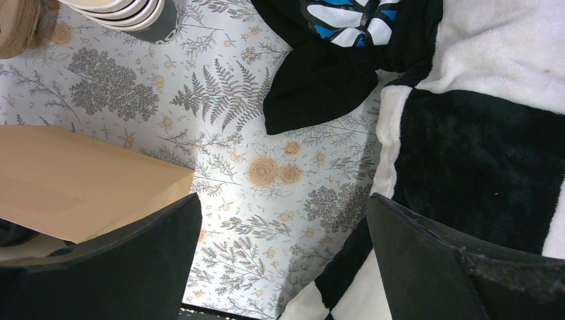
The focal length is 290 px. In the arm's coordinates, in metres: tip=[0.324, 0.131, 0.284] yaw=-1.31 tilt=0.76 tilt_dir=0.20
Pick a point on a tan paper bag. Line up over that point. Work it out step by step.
Tan paper bag: pixel (81, 186)
Going straight down, the gripper lands at: (275, 153)
Gap right in the image ≈ -0.158 m
Gap up in the image ≈ -0.007 m
Image right, in the arm's axes = (cos(yaw), sin(yaw)) = (cos(-1.31), sin(-1.31)) = (0.258, -0.966)
Image up, in the arm's axes = (-sin(yaw), cos(yaw)) = (0.966, 0.258)
Move = gap right × image right + gap up × image up = -0.158 × (0.258, -0.966) + (-0.007) × (0.966, 0.258) = (-0.048, 0.151) m
Goal = tip + move = (0.324, 0.131) + (-0.048, 0.151) = (0.276, 0.282) m
Distance to move = √((-0.048)² + 0.151²) = 0.158 m
Lined up before moving (within 0.02 m)? 0.158 ≥ 0.02, so no
